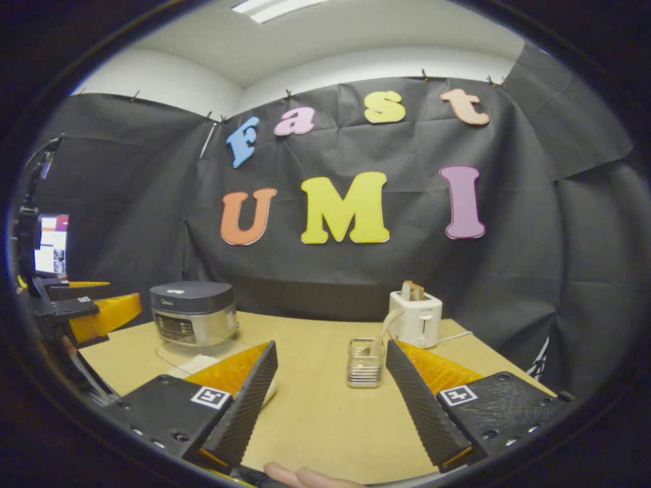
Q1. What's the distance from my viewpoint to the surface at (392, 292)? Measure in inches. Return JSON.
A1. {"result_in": 30.0}

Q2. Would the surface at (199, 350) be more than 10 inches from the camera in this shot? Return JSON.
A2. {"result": true}

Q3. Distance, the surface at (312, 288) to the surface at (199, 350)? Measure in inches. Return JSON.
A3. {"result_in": 19.9}

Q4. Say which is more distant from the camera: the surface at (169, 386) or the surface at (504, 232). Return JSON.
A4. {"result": "surface at (504, 232)"}

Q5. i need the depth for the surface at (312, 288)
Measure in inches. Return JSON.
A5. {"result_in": 33.7}

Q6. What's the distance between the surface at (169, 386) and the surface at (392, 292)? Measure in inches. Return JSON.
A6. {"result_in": 30.8}

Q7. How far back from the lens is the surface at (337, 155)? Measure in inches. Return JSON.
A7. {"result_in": 34.5}

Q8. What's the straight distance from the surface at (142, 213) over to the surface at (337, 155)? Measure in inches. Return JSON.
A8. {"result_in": 41.0}

